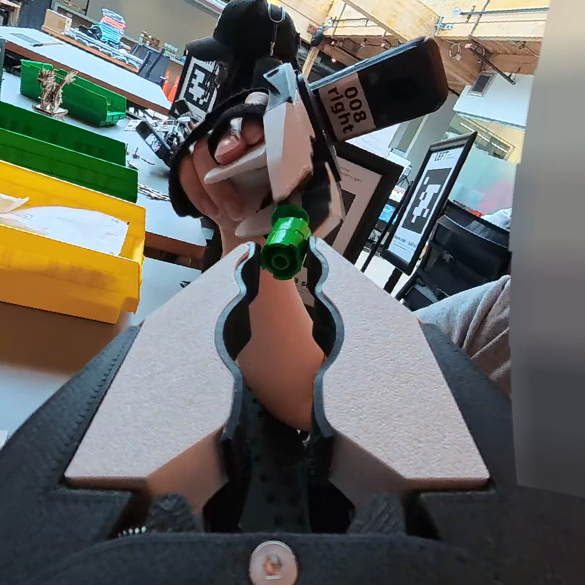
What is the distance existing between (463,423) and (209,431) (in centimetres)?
4.4

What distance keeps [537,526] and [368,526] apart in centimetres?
2.4

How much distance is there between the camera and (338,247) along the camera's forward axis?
0.698 m

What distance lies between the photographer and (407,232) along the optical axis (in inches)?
38.40

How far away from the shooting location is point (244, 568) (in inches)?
2.03

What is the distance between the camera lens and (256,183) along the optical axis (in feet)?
0.823

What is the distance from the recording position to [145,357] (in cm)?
8.6

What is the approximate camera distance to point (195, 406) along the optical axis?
0.076 meters

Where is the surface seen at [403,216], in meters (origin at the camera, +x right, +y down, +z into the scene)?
(0.284, -0.199, 1.057)

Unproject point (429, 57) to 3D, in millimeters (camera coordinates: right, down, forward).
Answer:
(84, -145, 250)

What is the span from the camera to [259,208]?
0.256m

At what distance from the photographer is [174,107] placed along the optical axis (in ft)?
4.501

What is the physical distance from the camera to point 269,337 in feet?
1.403

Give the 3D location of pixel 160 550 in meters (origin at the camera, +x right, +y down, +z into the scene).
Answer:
(-0.017, 0.032, 0.053)

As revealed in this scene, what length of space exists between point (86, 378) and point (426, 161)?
106.6 cm
